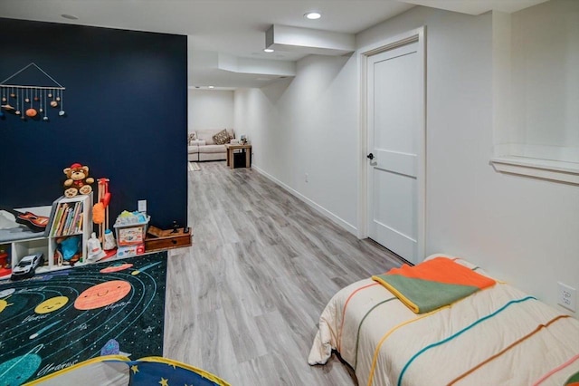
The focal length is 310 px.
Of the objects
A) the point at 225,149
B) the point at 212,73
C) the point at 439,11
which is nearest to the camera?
the point at 439,11

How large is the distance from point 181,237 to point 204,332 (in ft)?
5.38

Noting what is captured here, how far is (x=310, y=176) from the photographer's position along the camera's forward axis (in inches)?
203

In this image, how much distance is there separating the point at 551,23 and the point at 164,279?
3.42 metres

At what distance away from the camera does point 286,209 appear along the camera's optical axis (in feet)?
16.6

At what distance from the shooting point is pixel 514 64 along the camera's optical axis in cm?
213

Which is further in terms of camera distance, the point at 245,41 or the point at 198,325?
the point at 245,41

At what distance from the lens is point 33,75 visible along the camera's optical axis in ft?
10.2

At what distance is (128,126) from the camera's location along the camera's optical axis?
11.4ft

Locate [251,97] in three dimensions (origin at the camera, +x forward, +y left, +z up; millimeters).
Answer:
(9016, 1105, 2743)

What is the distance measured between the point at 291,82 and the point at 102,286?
4.47 metres

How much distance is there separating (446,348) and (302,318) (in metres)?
1.06

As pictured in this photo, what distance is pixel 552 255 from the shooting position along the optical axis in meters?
1.87

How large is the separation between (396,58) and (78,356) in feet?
11.5

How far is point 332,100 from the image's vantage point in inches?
168

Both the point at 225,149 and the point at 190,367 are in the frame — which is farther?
the point at 225,149

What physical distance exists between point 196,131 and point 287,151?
614cm

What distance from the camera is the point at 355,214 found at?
3.88 meters

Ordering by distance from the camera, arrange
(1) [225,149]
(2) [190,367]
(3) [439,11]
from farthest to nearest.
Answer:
(1) [225,149], (3) [439,11], (2) [190,367]

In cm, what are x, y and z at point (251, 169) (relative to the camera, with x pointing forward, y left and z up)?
(887, 106, 65)

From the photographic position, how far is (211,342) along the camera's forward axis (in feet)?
6.66

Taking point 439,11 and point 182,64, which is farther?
point 182,64

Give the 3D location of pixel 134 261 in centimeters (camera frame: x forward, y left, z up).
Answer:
(319, 158, -69)
